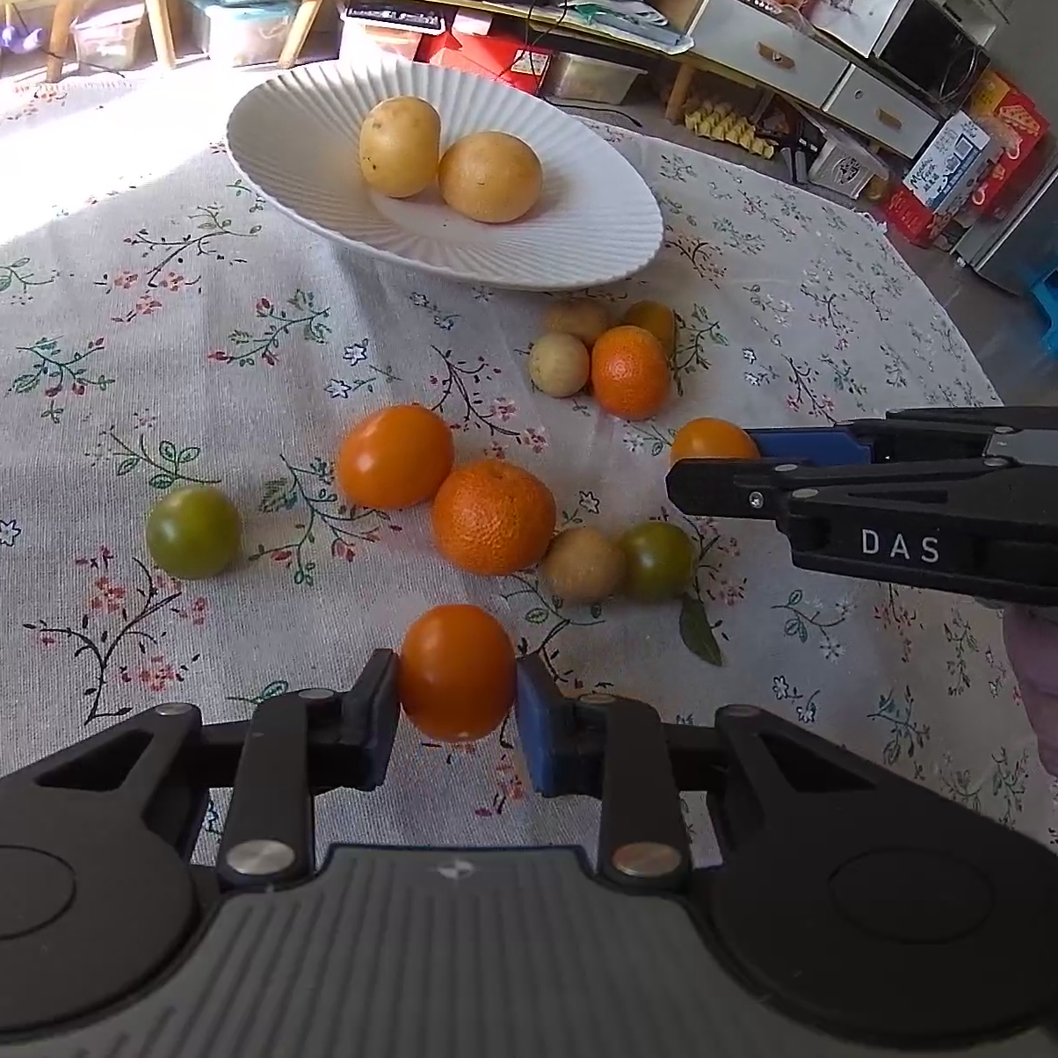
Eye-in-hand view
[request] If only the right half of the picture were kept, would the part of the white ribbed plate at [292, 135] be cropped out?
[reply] Yes.
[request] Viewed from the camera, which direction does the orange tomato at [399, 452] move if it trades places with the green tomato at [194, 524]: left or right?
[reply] Left.
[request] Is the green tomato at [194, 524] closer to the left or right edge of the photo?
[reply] Left.
